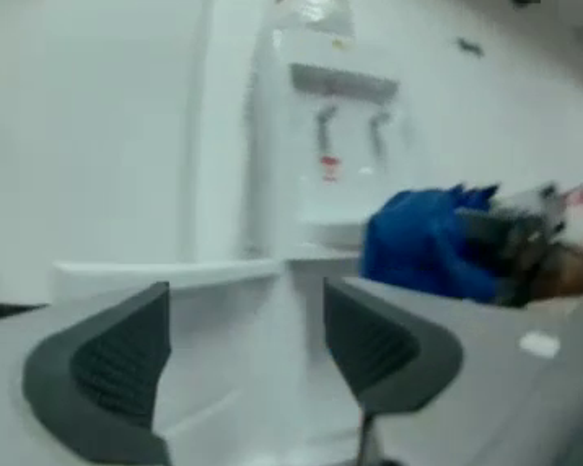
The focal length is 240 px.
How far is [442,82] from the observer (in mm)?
888

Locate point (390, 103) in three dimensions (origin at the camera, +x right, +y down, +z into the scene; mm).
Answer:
(212, -250, 454)

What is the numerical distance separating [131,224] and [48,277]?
185 millimetres

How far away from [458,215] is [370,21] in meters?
1.08

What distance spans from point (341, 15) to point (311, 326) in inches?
28.16

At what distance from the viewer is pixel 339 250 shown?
14.60 inches

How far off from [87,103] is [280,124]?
387 mm

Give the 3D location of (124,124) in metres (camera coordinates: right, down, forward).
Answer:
(-0.300, -0.186, 0.346)

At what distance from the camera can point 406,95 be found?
1.469 ft

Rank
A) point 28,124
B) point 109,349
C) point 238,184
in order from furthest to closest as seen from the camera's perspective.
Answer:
point 238,184 → point 28,124 → point 109,349

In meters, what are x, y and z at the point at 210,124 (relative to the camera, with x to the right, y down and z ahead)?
(-0.217, -0.295, 0.603)

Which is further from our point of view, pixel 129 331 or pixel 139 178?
pixel 139 178

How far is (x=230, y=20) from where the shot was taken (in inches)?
25.16

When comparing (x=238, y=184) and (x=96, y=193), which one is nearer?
(x=96, y=193)

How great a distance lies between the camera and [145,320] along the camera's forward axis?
0.07 meters

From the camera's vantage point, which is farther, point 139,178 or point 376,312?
point 139,178

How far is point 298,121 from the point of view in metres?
0.40

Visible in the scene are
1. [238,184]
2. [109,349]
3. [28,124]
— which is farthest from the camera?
[238,184]

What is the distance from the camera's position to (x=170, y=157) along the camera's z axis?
37.1 centimetres

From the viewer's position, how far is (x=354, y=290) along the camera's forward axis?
86 mm

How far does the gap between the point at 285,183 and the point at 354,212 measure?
0.13 m

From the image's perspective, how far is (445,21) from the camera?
0.99 meters

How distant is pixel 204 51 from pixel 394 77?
58.7 cm
